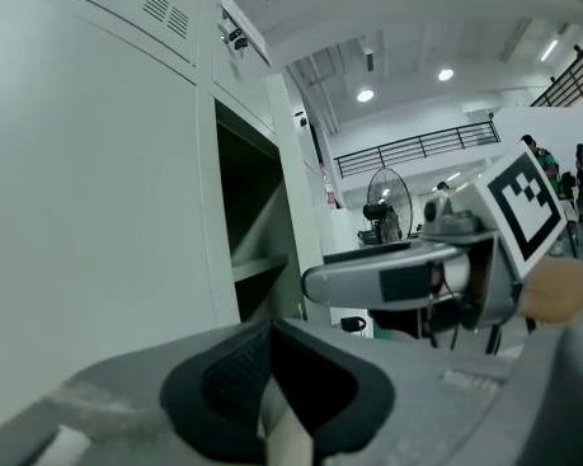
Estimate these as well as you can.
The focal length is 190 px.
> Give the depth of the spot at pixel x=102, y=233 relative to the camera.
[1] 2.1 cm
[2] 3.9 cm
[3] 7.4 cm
3
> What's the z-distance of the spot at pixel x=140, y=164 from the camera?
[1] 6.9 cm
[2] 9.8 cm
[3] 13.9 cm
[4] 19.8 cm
2
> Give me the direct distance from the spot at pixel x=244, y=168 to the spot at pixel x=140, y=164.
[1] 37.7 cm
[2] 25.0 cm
1
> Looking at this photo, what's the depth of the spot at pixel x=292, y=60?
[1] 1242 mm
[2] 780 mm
1
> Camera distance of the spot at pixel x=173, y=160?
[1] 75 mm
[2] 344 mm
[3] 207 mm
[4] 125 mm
4
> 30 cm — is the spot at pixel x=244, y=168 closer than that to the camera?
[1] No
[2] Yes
1
